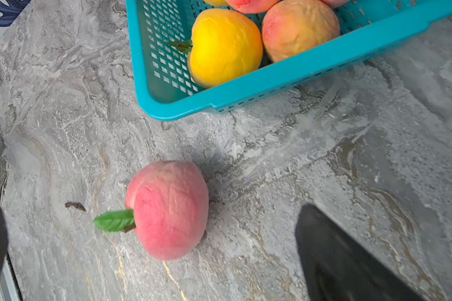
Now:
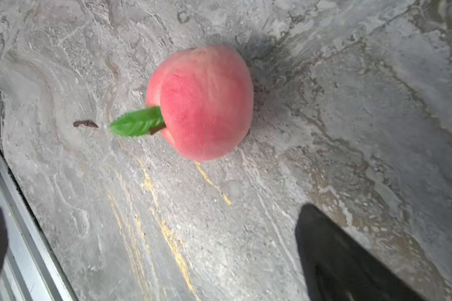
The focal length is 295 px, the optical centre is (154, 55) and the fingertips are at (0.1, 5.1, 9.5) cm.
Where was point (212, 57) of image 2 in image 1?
[176, 177]
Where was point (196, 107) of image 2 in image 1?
[158, 218]
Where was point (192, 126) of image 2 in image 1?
[155, 232]
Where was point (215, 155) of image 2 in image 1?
[172, 257]
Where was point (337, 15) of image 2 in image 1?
[279, 148]
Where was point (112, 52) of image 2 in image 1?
[106, 144]
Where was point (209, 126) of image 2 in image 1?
[167, 234]
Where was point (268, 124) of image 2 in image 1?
[221, 232]
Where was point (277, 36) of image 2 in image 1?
[234, 157]
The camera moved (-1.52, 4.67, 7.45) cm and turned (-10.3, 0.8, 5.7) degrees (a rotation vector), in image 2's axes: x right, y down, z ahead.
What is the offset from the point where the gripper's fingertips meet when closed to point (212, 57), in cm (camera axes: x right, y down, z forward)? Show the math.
Match in image 1: (176, 177)
Lens distortion: small, but non-square pixels can throw off triangulation
Estimated depth ≈ 18.6 cm
Right of the camera = (x − centre x) × depth ÷ focal length = (212 − 154) × 18.6 ÷ 295 = 3.7 cm
Down from the camera = (y − centre y) × depth ÷ focal length = (57 − 55) × 18.6 ÷ 295 = 0.1 cm
Offset = (right, down, depth) − fingertips = (3.7, 0.1, 18.6) − (0.1, 5.1, 9.5) = (3.6, -5.0, 9.1) cm
Would the fingertips close on that exact spot? no
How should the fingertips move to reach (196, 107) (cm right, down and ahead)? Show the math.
Match in image 1: (158, 218)
Lens distortion: small, but non-square pixels can throw off triangulation
Estimated depth ≈ 17.3 cm
Right of the camera ≈ 2.5 cm
Down from the camera ≈ 2.9 cm
Offset = (right, down, depth) − fingertips = (2.5, 2.9, 17.3) − (0.1, 5.1, 9.5) = (2.4, -2.2, 7.8) cm
Would the fingertips close on that exact spot? no
